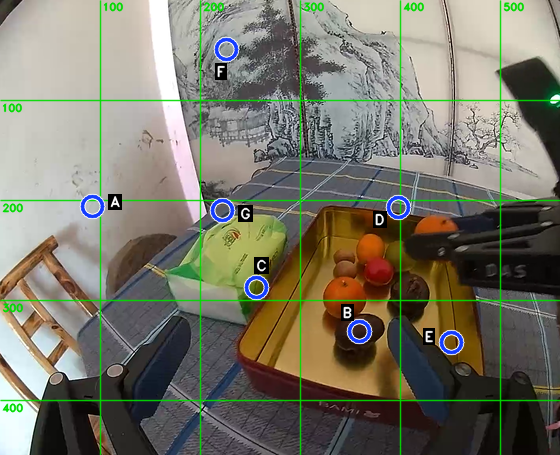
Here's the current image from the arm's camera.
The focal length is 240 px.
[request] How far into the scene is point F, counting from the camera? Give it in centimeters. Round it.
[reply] 68 centimeters
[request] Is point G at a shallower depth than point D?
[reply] no
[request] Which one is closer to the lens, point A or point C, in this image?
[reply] point C
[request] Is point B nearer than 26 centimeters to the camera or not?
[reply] yes
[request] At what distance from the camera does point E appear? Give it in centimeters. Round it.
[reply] 17 centimeters
